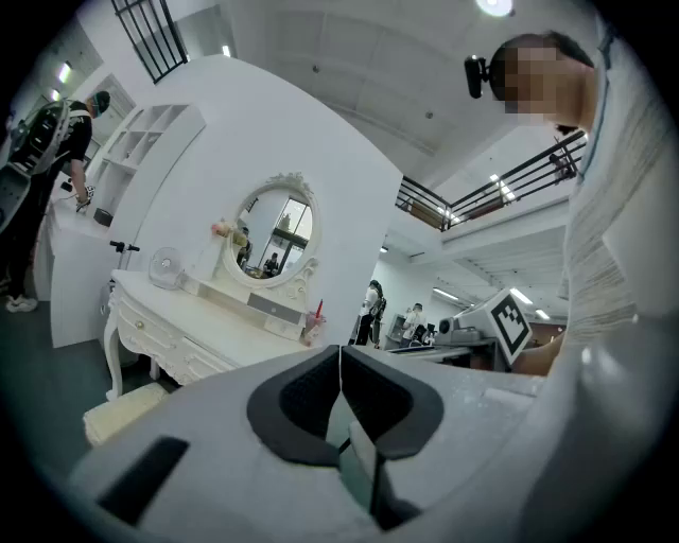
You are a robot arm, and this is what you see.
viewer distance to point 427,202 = 3.35 metres
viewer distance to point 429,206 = 3.16 metres
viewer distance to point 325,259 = 0.89 metres
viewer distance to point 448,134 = 3.06 metres
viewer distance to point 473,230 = 2.05 metres
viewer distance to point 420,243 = 2.79 metres
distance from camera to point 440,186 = 3.63 metres
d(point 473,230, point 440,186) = 2.35 metres
